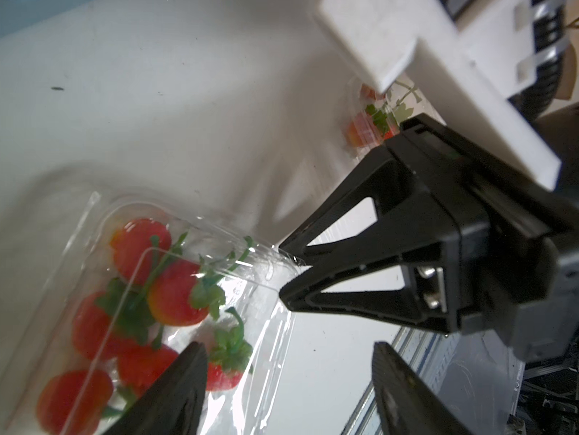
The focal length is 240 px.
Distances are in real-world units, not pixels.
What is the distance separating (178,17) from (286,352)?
0.642ft

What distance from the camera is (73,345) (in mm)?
101

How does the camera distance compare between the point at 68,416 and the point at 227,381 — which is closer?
the point at 68,416

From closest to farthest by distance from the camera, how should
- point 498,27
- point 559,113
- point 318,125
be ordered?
point 498,27
point 559,113
point 318,125

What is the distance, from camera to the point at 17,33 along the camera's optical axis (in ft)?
0.29

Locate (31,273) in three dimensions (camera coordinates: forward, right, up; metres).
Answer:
(0.093, -0.100, -0.020)

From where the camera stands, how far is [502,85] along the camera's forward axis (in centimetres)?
8.8

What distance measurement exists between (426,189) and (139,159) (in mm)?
128

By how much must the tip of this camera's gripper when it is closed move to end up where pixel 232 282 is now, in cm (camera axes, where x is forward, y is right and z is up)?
(4.8, -3.4, 1.4)

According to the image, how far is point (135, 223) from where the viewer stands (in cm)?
11.2

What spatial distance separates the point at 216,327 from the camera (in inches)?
5.27

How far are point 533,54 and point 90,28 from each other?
0.564 ft

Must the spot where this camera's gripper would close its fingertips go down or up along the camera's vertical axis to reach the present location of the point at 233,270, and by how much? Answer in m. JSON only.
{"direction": "up", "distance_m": 0.021}

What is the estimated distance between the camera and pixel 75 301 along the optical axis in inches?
3.99

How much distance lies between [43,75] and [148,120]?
3.6cm

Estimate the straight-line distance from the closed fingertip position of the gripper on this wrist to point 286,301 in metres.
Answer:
0.03

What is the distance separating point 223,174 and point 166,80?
0.163 feet

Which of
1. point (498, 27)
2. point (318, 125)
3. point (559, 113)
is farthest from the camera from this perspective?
point (318, 125)

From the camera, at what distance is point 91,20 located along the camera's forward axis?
3.95 inches

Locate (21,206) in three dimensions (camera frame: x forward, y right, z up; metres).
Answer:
(0.090, -0.101, 0.004)

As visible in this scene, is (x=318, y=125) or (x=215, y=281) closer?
(x=215, y=281)

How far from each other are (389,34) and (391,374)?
0.323 ft

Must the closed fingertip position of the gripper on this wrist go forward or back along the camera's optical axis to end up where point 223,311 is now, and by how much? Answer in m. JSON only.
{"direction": "forward", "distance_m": 0.043}

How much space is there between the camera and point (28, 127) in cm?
9.0

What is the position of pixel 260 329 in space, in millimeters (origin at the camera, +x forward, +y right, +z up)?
(156, -19, -68)

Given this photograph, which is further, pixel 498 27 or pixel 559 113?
pixel 559 113

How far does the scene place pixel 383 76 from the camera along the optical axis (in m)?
0.08
